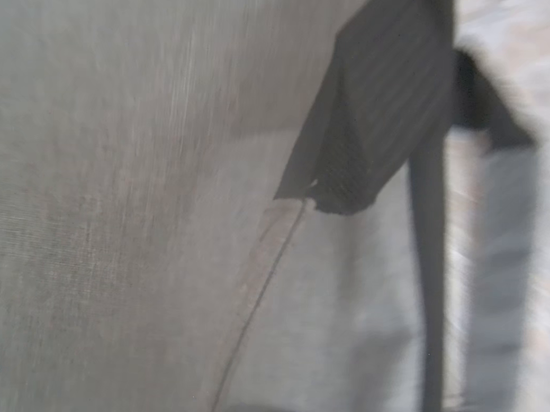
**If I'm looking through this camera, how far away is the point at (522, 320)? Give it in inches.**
7.1

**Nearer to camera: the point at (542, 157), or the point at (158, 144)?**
point at (158, 144)

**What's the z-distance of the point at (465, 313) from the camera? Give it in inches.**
7.0

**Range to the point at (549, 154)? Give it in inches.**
7.7

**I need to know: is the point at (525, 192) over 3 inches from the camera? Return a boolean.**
true

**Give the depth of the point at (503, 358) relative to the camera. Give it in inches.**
7.0

